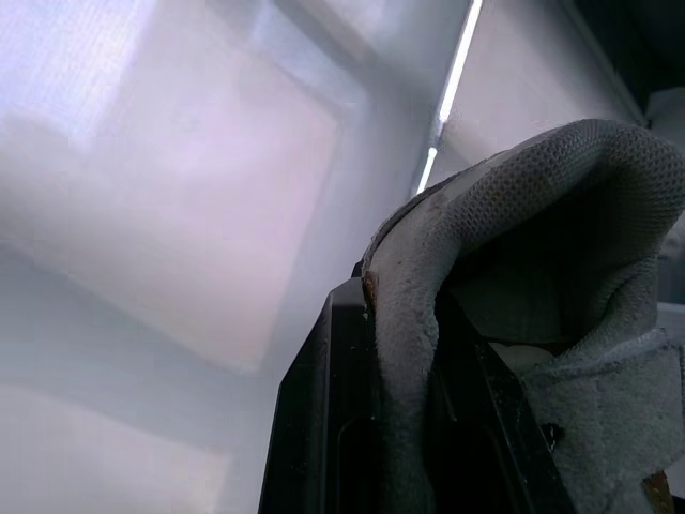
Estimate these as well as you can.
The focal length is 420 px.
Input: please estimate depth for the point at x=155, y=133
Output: Around 45.8 centimeters.
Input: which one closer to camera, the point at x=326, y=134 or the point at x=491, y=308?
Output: The point at x=491, y=308.
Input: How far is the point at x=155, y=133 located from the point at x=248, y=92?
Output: Around 12.6 centimeters.
